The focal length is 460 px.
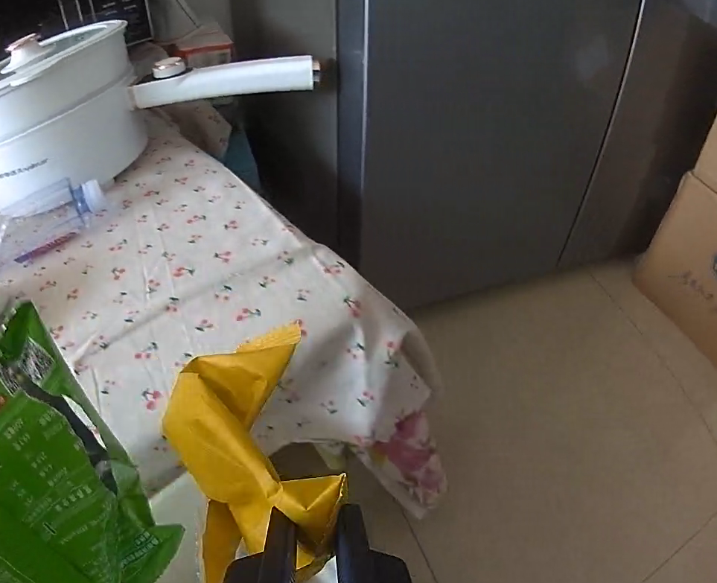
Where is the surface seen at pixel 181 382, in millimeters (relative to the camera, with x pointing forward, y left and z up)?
(137, 57, -28)

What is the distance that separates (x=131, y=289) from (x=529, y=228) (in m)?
0.583

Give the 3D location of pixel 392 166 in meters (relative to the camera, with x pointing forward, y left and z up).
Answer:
(0.510, -0.039, 0.144)

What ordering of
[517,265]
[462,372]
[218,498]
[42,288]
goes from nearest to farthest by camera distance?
1. [218,498]
2. [42,288]
3. [462,372]
4. [517,265]

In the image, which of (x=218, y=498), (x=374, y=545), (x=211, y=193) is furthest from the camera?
(x=374, y=545)

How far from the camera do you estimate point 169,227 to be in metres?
0.405

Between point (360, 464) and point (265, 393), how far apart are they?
0.468 meters

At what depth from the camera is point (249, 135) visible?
0.872 meters

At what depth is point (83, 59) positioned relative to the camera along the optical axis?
1.179 ft

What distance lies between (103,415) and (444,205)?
1.529 ft

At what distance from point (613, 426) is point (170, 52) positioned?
93.0 centimetres

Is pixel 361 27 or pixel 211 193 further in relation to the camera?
pixel 211 193

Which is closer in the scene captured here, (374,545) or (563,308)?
(374,545)

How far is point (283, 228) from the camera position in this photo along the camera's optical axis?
0.395 m

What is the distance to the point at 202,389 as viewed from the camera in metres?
0.133

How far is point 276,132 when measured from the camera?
0.733 metres

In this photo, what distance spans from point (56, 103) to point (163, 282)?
0.770ft

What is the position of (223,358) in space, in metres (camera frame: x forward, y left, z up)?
(0.145, 0.044, -0.021)

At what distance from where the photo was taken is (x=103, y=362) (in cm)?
29.2

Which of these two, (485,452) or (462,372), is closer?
(485,452)

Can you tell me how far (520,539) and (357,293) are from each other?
0.408 meters

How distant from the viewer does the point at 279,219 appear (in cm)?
40.5

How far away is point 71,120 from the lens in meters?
0.383
